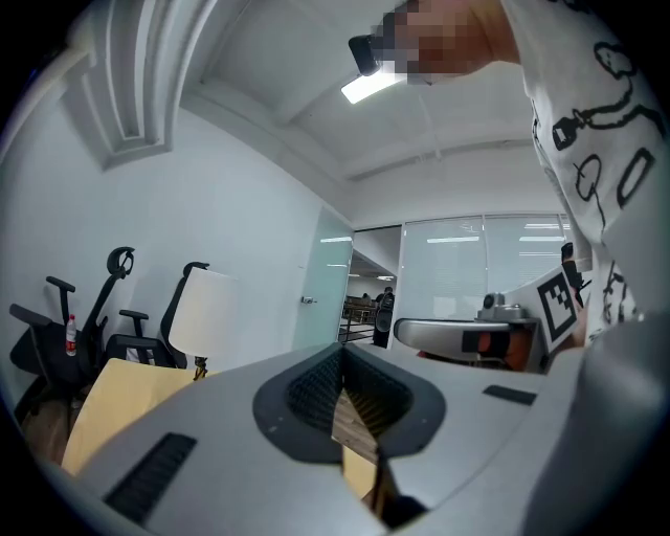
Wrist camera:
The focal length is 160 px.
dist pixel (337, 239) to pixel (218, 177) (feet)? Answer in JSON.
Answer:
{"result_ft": 5.6}
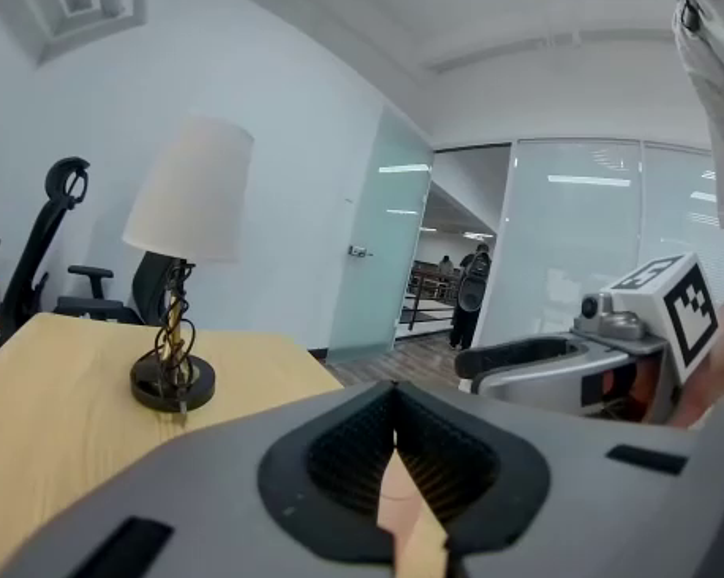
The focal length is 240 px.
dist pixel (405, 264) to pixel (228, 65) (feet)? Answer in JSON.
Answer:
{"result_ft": 7.0}
